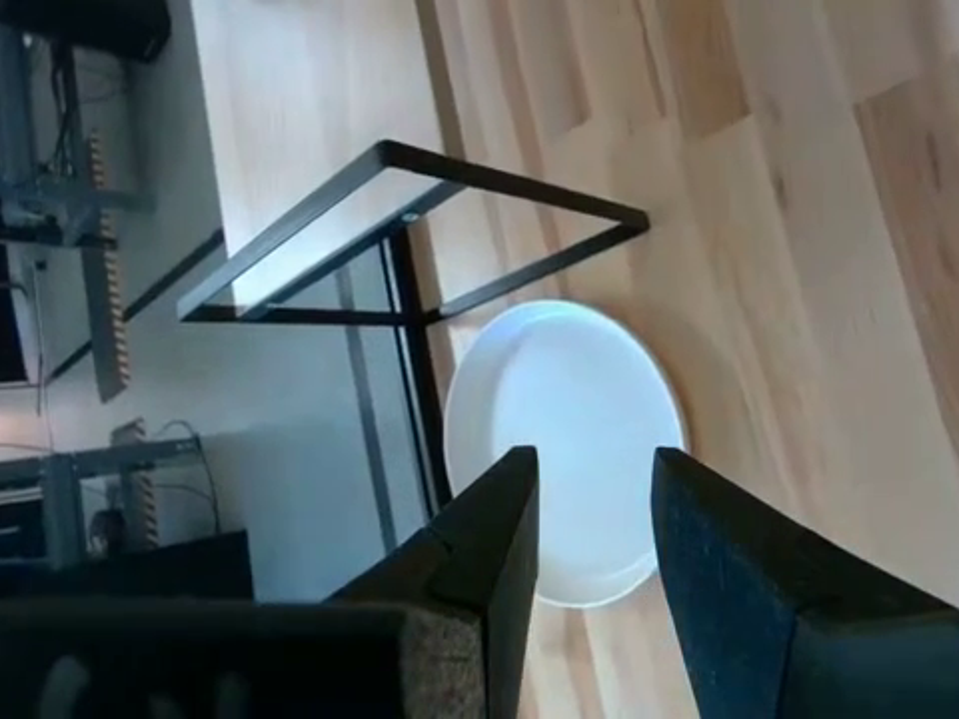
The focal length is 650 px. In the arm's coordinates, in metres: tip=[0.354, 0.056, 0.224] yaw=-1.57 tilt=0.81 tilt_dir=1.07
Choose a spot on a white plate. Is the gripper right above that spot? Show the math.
White plate: pixel (560, 386)
Spot straight below the gripper: (932, 411)
Error right in the picture ≈ -0.208 m
Error up in the picture ≈ 0.008 m
Picture right, in the arm's axes = (cos(yaw), sin(yaw)) = (cos(-1.57), sin(-1.57)) = (0.001, -1.000)
Picture up, in the arm's axes = (-sin(yaw), cos(yaw)) = (1.000, 0.001)
Move = error right · picture right + error up · picture up = -0.208 · (0.001, -1.000) + 0.008 · (1.000, 0.001) = (0.008, 0.208) m
Goal = tip + move = (0.354, 0.056) + (0.008, 0.208) = (0.362, 0.264) m
Distance to move = √(0.008² + 0.208²) = 0.208 m
Lined up (within 0.02 m)? 0.208 ≥ 0.02, so no
